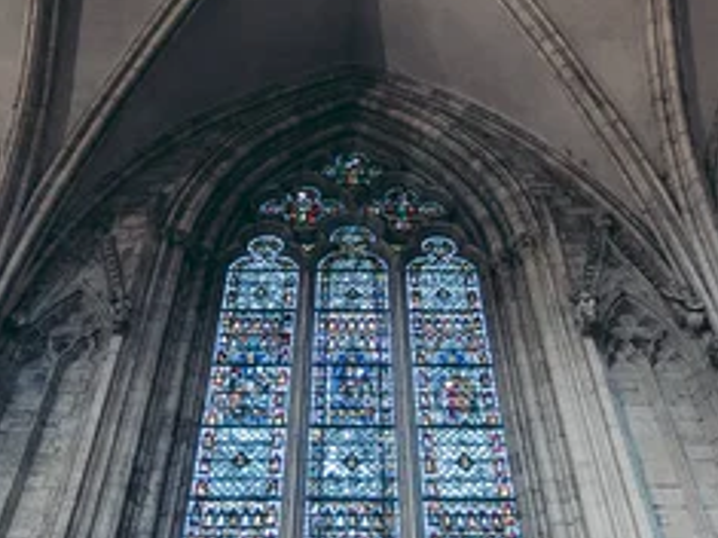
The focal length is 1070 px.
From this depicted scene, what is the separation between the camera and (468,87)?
12397 mm

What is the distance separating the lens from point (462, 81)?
1241cm

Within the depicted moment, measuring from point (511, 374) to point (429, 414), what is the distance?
84 cm

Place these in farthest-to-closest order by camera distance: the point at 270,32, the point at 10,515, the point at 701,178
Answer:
the point at 270,32
the point at 701,178
the point at 10,515

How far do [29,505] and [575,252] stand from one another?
543 cm

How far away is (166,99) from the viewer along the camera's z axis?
468 inches

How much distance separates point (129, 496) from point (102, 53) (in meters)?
5.61

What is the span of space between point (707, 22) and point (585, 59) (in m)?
1.37

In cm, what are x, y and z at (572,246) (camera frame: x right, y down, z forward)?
(205, -21, 1029)

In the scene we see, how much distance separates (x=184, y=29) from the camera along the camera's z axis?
11.7 metres

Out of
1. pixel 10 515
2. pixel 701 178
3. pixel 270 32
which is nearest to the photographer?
pixel 10 515

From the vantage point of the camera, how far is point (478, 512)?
318 inches

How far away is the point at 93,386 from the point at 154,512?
1333mm

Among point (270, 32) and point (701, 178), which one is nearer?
point (701, 178)

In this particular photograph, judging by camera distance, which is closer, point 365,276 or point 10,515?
point 10,515

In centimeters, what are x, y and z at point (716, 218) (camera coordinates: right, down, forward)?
(330, -46, 994)

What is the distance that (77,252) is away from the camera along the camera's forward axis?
10355 millimetres

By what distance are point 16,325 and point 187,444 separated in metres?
1.96

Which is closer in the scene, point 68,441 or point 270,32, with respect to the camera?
point 68,441

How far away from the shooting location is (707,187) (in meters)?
10.3

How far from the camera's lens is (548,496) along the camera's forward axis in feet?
26.0

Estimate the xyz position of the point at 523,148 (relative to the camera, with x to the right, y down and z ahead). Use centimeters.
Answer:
(181, -132, 1180)

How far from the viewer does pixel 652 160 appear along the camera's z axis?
1080cm
